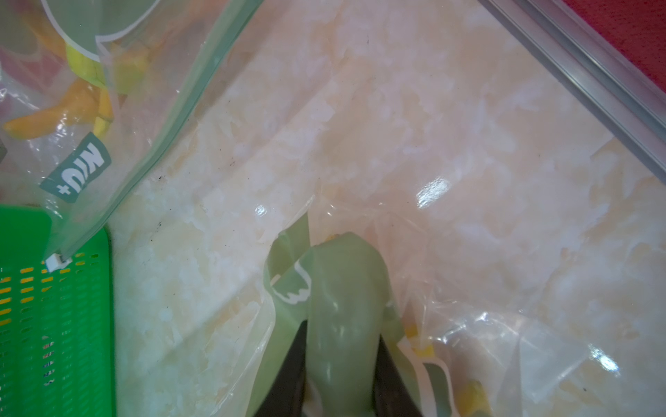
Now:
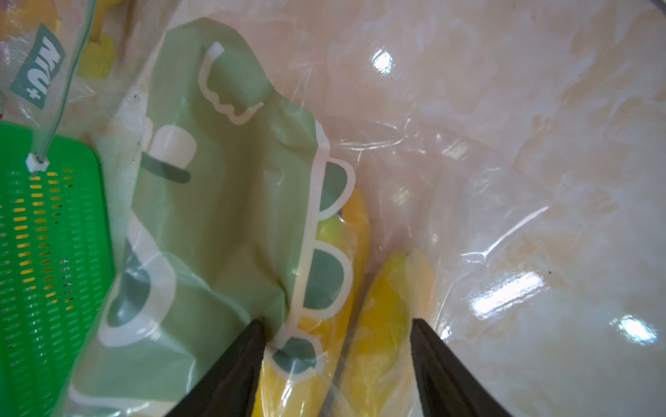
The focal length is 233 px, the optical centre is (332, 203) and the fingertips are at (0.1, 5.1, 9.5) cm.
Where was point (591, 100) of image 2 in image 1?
[609, 241]
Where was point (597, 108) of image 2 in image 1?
[615, 248]
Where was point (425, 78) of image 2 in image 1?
[464, 203]
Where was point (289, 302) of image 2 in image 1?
out of view
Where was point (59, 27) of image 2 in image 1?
[108, 134]
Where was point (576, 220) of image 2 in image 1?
[604, 343]
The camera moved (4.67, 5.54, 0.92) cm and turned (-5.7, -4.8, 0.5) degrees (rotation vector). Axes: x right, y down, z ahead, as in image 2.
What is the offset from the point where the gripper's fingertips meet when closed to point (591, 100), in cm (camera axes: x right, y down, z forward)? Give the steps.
In image 1: (609, 241)
Lens distortion: small, but non-square pixels can throw off triangulation
Depth by eye ≈ 11.9 cm
Right of the camera ≈ 13.3 cm
Down from the camera ≈ -4.9 cm
Offset = (right, down, depth) - fingertips = (13.3, -4.9, 11.9) - (0.1, 5.1, 9.5) = (13.2, -10.0, 2.4) cm
Is that point where the fingertips would close? no
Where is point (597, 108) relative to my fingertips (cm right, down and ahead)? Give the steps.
In image 1: (615, 248)
Lens distortion: small
Without the rotation = (615, 248) rotated by (5.7, 4.8, -0.5) degrees = (664, 225)
Disparity in y = 225 - 108 = 117 px
Pixels from centre = 225 - 203 = 22 px
Depth = (focal length · move down - pixels from centre · move ahead) / disparity = (233 · 5.54 - 22 · 0.92) / 117 = (1290.82 - 20.24) / 117 = 1270.58 / 117 = 10.9 cm
Right of the camera ≈ 12.4 cm
Down from the camera ≈ -4.1 cm
Offset = (right, down, depth) - fingertips = (12.4, -4.1, 10.9) - (0.1, 5.1, 9.5) = (12.3, -9.2, 1.4) cm
Is that point where the fingertips would close? no
